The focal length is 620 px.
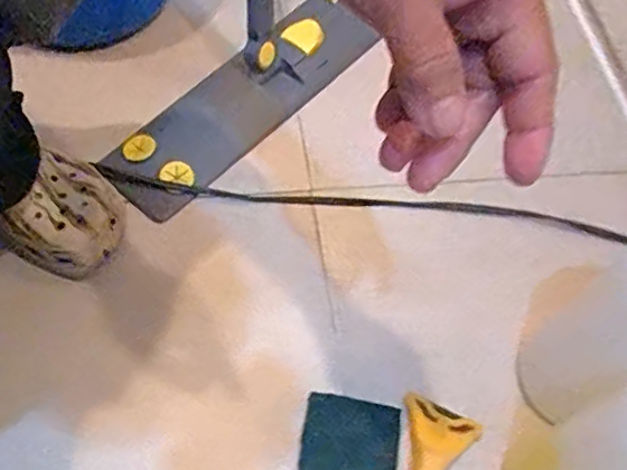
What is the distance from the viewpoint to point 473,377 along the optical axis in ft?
1.76

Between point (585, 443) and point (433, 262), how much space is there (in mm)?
201

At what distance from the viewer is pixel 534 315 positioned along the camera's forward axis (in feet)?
1.89

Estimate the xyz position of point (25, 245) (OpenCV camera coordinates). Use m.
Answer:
(-0.246, 0.007, 0.507)

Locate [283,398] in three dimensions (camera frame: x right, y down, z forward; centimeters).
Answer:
(-2.4, 13.4, 49.9)

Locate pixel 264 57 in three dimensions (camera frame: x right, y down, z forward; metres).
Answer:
(-0.052, -0.177, 0.658)

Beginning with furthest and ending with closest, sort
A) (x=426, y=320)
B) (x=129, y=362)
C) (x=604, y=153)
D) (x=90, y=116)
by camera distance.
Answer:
(x=604, y=153), (x=90, y=116), (x=426, y=320), (x=129, y=362)

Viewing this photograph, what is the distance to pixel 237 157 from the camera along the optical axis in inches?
24.56

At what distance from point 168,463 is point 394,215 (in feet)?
1.03

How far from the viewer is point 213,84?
650 mm

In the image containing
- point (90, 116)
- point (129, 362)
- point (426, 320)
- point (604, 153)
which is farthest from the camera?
point (604, 153)

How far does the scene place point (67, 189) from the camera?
0.53 m

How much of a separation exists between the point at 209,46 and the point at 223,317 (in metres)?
0.31

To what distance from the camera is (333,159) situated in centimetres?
64.7

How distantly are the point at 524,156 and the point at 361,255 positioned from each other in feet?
1.12

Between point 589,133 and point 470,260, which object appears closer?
point 470,260

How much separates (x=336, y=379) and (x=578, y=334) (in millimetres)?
209

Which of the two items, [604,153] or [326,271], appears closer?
[326,271]

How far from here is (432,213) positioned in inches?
24.56

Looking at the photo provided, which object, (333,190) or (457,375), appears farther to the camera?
(333,190)

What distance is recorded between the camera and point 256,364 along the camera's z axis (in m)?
0.51

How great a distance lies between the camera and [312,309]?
1.799ft

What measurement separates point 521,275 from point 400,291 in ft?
0.37
